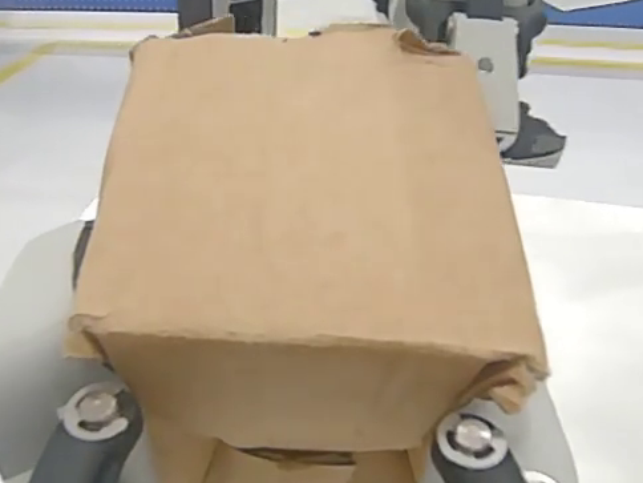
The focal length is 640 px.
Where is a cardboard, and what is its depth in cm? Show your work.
Pixel: (303, 270)
Edge pixels: (80, 274), (535, 314)
Size in pixels = sqrt((535 - 80)**2 + (314 - 274)**2) = 457 px
Physical size ~ 6.5 cm
Depth = focal length * physical size / size in pixels = 640 * 6.5 / 457 = 9.1 cm
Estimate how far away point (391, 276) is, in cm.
9.0
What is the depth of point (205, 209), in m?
0.10
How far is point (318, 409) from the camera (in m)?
0.10
